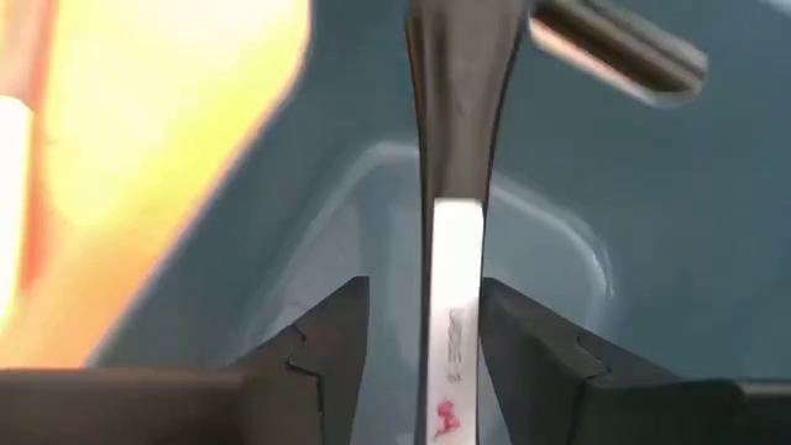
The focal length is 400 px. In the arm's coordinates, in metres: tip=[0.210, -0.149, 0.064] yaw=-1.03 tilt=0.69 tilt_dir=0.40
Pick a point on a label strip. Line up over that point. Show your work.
Label strip: at (456, 323)
Going straight down, the gripper lands at: (430, 292)
Error right in the image ≈ 0.004 m
Error up in the image ≈ -0.008 m
Image right, in the arm's axes = (cos(yaw), sin(yaw)) = (cos(-1.03), sin(-1.03)) = (0.515, -0.857)
Image up, in the arm's axes = (-sin(yaw), cos(yaw)) = (0.857, 0.515)
Move = error right × image right + error up × image up = 0.004 × (0.515, -0.857) + (-0.008) × (0.857, 0.515) = (-0.005, -0.008) m
Target = tip + move = (0.210, -0.149) + (-0.005, -0.008) = (0.205, -0.157) m
Length of the move = √((-0.005)² + (-0.008)²) = 0.009 m
Lined up before the move (within 0.02 m)? 0.009 < 0.02, so yes
